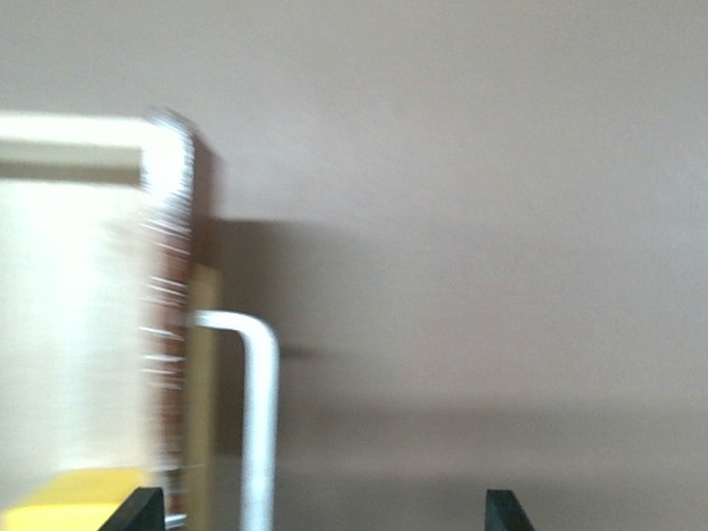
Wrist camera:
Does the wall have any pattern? No, it looks plain, with only soft shadows across it.
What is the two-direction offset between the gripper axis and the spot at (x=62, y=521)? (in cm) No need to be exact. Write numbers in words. Twelve centimetres left, four centimetres down
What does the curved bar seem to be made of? It looks like shiny, silvery metal.
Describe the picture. A blurry close view shows a pale framed panel on the left with a curved bar beside it, something yellow below, dark gripper tips at the bottom edge, and a plain greyish wall behind.
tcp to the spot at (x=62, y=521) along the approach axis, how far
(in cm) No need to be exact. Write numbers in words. Six centimetres
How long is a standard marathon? About 42.2 kilometres.
